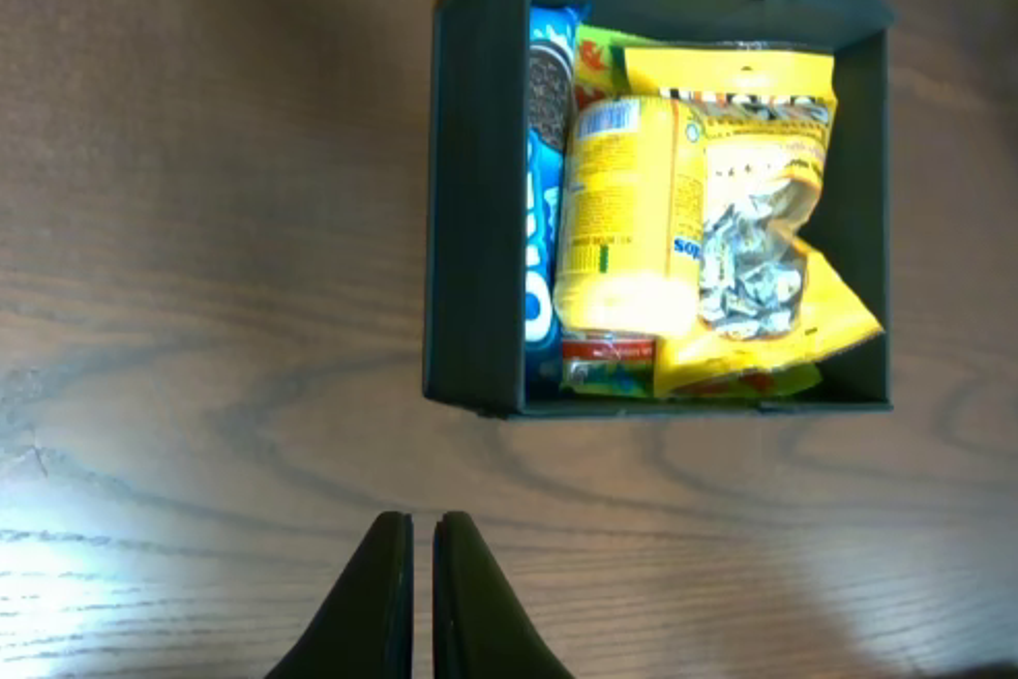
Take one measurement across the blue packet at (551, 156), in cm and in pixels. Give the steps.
Physical span ≈ 16.1 cm
Opposite edges: (542, 387), (558, 9)
Span in the image = sqrt((558 - 542)^2 + (387 - 9)^2) = 378 px
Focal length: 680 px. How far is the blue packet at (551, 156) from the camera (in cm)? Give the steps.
Depth = focal length * physical span / span in the image = 680 * 16.1 / 378 = 29.0 cm
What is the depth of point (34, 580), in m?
0.247
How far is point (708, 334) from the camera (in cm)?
29.5
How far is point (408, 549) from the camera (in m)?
0.087
